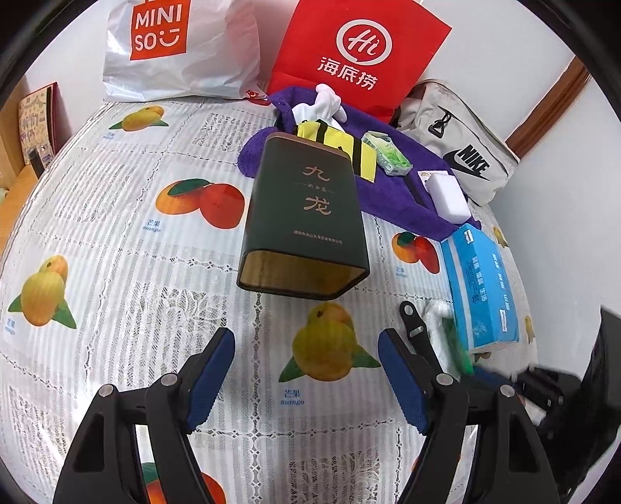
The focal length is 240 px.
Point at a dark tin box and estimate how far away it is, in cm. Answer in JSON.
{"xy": [305, 242], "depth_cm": 13.5}
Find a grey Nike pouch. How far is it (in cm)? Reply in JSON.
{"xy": [436, 118], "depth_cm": 34.5}
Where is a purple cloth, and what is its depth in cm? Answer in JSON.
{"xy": [387, 198], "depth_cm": 24.1}
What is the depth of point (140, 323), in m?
0.134
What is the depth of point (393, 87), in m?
0.291
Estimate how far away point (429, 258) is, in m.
0.275
